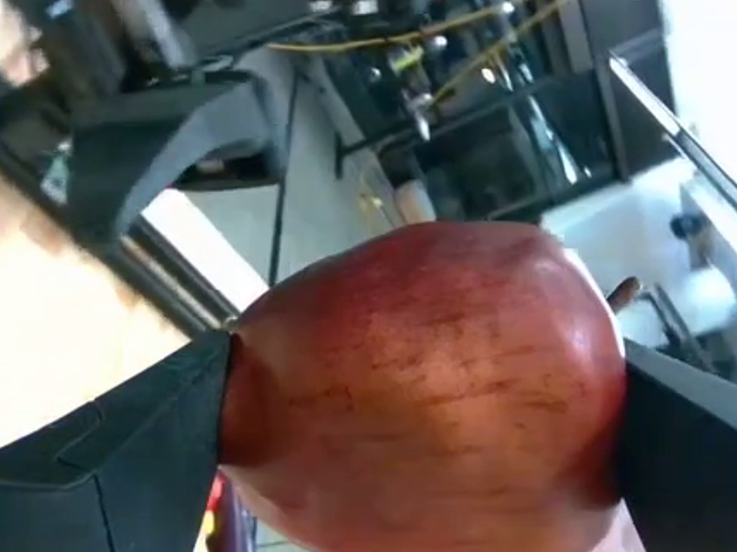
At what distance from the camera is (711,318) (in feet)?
14.886

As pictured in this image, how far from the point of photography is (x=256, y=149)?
0.200m

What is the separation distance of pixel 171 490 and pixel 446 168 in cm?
512.4

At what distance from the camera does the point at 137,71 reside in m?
0.183

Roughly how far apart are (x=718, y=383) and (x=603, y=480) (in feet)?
0.076

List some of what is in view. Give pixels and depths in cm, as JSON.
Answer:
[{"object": "red apple", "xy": [422, 390], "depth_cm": 8.5}]

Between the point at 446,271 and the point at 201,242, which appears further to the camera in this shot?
the point at 201,242

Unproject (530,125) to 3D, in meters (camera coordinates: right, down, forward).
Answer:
(1.377, -1.285, 4.752)

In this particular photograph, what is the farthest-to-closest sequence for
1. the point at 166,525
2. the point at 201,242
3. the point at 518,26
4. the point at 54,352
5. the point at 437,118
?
1. the point at 437,118
2. the point at 518,26
3. the point at 201,242
4. the point at 54,352
5. the point at 166,525

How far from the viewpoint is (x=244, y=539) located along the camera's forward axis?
20.03 inches

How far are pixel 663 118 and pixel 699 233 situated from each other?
4.656 ft

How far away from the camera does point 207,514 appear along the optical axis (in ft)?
1.606

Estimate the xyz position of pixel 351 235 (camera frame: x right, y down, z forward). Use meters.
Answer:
(-0.121, -0.287, 3.946)

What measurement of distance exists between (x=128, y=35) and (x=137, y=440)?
0.493ft

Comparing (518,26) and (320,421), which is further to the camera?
(518,26)

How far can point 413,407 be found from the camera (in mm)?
85

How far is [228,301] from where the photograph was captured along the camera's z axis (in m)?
0.668

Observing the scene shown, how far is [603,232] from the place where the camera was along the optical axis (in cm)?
487.9
